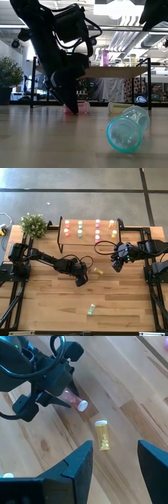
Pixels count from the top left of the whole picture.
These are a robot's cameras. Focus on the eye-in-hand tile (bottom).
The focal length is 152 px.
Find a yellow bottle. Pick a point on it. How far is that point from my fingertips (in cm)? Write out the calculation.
Where the fingertips would meet: at (118, 445), depth ~ 10.9 cm
Yellow bottle: at (101, 435), depth ~ 34.5 cm
Ahead = object depth - fingertip depth = 34.5 - 10.9 = 23.6 cm
Right of the fingertips ~ -1.5 cm
Down from the fingertips ~ 1.6 cm
Distance = sqrt(ahead**2 + right**2 + down**2) = sqrt(23.6**2 + (-1.5)**2 + 1.6**2) = 23.7 cm
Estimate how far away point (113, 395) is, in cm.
36.6
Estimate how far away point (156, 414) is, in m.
0.341
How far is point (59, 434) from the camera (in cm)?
35.9
